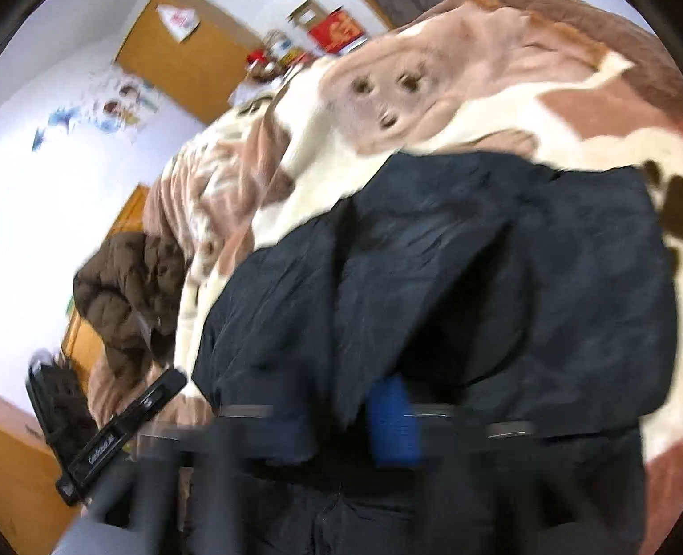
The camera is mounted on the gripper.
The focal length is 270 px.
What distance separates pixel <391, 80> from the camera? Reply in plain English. 0.352 meters, roughly.
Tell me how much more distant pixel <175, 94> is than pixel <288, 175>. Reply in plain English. Pixel <175, 94> is 1.179 meters farther back.
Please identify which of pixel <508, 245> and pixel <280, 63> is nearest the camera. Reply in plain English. Pixel <508, 245>.
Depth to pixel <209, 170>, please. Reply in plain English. That's 0.576 meters.
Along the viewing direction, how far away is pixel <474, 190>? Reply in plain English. About 0.188 meters.
